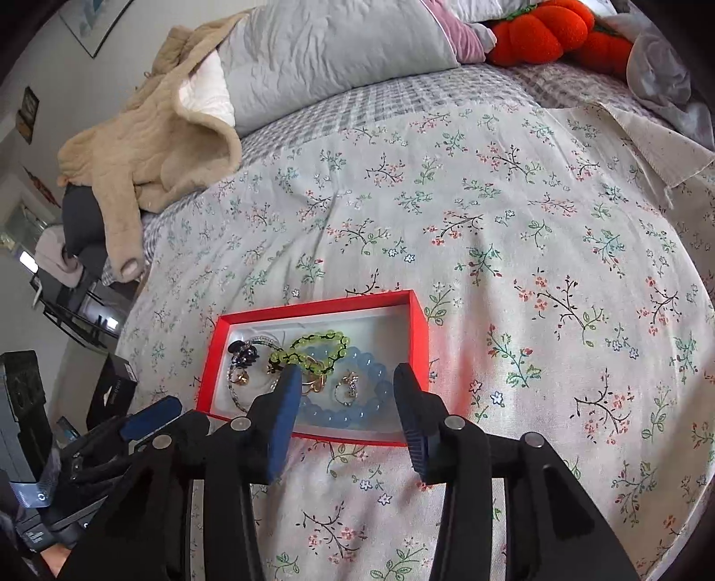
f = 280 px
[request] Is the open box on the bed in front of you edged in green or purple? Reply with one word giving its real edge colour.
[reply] Red
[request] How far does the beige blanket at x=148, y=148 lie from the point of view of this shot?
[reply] 69.0 cm.
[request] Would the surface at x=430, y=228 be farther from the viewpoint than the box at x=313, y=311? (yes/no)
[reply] Yes.
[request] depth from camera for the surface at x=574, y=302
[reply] 16.0 cm.
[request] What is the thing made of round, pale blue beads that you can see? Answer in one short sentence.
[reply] It is a beaded bracelet.
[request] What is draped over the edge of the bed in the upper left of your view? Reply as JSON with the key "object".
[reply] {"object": "fleecy beige jacket"}
